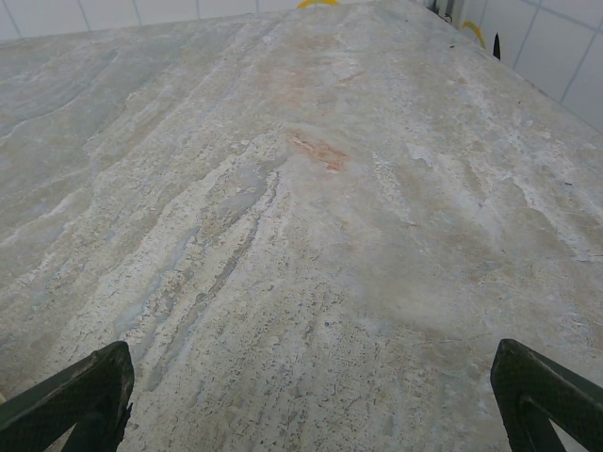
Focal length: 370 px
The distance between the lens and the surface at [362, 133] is 9.7 in.
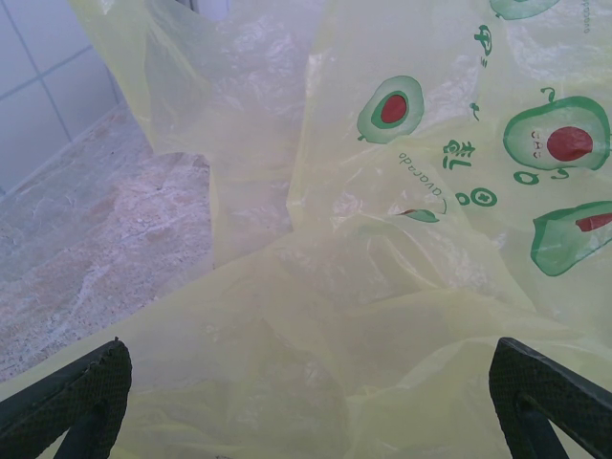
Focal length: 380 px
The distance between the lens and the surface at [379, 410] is 5.5 in.
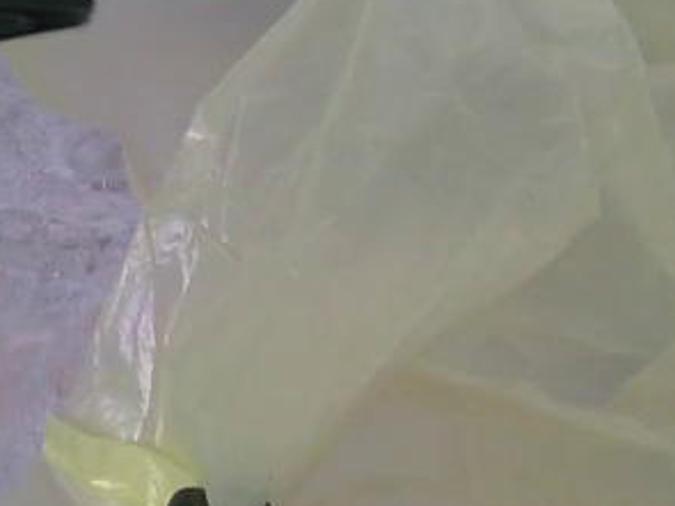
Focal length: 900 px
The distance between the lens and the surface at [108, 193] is 15.8 in.
